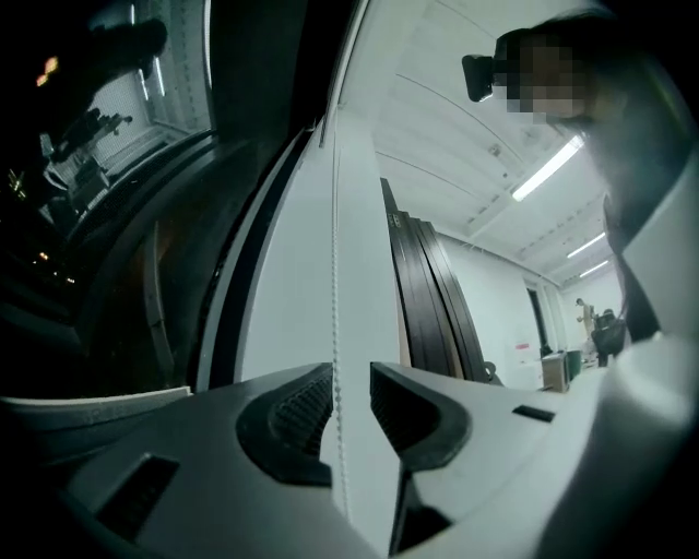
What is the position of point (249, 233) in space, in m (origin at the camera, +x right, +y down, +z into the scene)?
(-0.167, -0.077, 0.241)

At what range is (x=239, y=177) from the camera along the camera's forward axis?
20.1cm

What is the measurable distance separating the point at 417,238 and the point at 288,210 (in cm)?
54.8

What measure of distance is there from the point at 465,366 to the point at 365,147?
934mm

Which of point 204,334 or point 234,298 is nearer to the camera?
point 204,334

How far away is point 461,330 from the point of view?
0.541 metres

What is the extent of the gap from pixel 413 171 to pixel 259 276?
195.2cm

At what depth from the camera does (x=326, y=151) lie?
47.8cm

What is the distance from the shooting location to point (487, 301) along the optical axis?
6.585ft

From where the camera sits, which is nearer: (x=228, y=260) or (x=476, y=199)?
(x=228, y=260)

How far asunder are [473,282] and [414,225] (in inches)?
80.94

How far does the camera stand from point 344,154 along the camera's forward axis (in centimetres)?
49.8

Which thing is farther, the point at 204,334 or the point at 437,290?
the point at 437,290

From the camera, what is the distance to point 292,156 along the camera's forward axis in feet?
1.179

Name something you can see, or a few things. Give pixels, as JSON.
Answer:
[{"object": "white bead chain", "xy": [334, 273]}]

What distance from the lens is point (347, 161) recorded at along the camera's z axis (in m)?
0.482

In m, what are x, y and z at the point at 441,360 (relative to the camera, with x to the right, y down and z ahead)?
(0.298, 0.267, 0.470)

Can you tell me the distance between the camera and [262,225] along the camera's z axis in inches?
10.19
